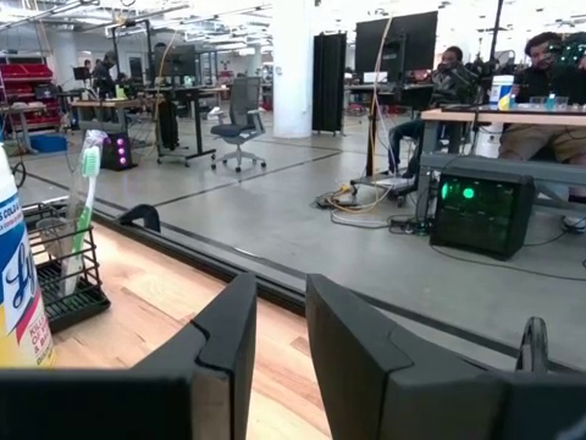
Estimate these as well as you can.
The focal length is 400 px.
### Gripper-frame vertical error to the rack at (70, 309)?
The up/down move of the end effector in its own frame that lines it up with the rack at (70, 309) is 7.4 in down.

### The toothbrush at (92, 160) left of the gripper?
Yes

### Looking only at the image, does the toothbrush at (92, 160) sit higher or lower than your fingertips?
The toothbrush at (92, 160) is higher in the image.

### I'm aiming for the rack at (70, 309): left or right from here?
Hmm, left.

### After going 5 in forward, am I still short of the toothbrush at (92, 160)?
Yes

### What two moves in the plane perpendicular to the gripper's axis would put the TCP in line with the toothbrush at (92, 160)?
Move the gripper 6.5 in left and 1.1 in down.

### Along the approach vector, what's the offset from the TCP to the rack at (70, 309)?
The rack at (70, 309) is 10.7 in ahead.

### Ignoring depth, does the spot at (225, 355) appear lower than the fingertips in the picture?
Yes.

